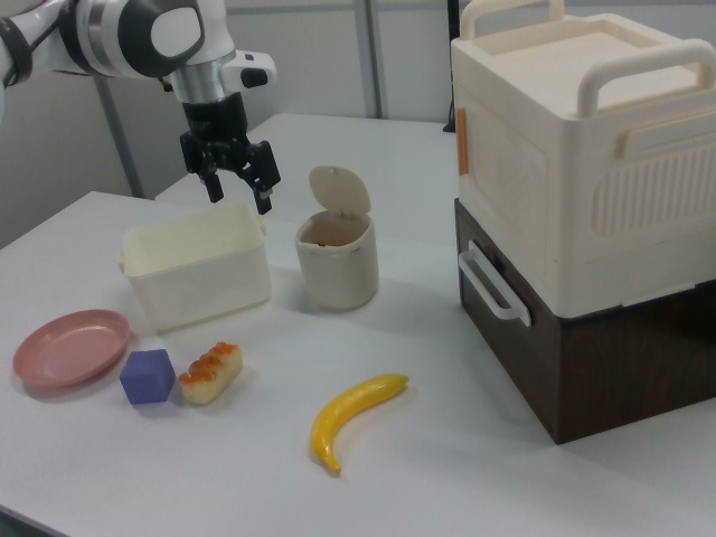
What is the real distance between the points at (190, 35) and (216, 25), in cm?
6.1
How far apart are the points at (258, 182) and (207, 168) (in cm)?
8.2
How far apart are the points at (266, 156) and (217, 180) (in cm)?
12.7
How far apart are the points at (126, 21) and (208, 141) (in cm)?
19.8
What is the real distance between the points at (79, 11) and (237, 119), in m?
0.217
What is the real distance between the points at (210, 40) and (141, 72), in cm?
10.8
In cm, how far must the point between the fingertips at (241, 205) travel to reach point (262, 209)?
5.1
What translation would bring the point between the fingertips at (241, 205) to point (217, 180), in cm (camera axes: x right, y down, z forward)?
-3.6, -3.6, 1.2
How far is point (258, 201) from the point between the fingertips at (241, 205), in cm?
5.5
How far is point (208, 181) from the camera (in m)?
0.955
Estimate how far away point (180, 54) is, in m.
0.735
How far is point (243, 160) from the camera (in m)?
0.890
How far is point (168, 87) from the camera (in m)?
0.845
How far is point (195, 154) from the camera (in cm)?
94.4
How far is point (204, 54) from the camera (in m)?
0.794
